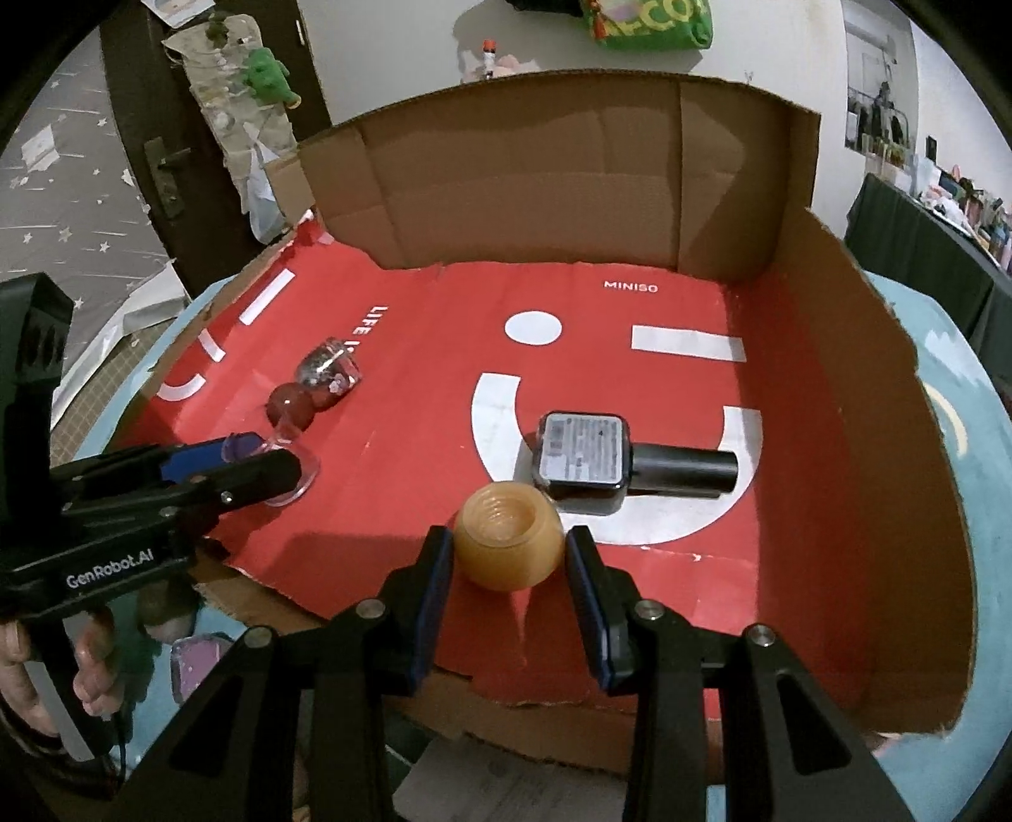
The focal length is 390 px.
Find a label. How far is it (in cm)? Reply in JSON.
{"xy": [581, 449], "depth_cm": 13.3}
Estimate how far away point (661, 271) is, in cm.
23.1
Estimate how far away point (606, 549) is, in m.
0.131
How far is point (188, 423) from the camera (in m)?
0.183
